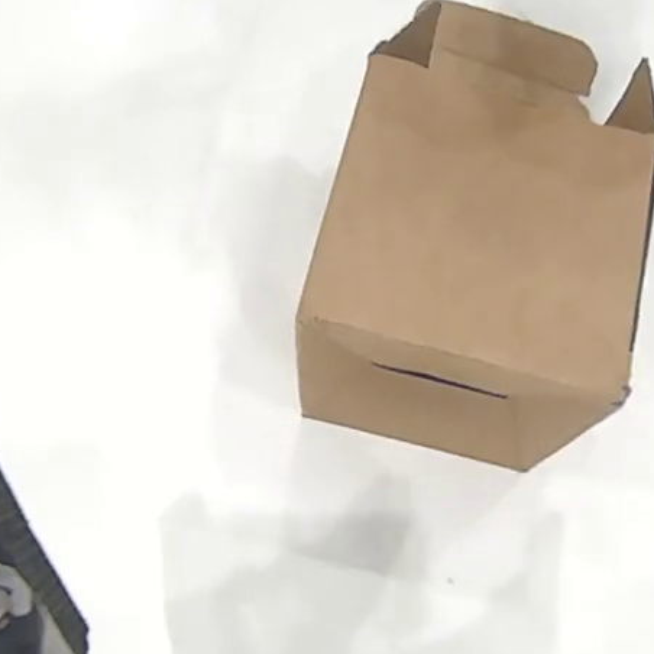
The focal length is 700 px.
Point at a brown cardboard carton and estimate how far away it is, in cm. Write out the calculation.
Pixel: (472, 285)
Edge pixels: (329, 196), (641, 275)
Span in the image = √((641 - 329)² + (275 - 196)²) = 322 px
Physical span ≈ 8.0 cm
Distance from the camera = focal length · physical span / span in the image = 700 · 8.0 / 322 = 17.4 cm
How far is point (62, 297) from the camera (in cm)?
23.8
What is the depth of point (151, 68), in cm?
26.6
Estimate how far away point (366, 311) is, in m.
0.163
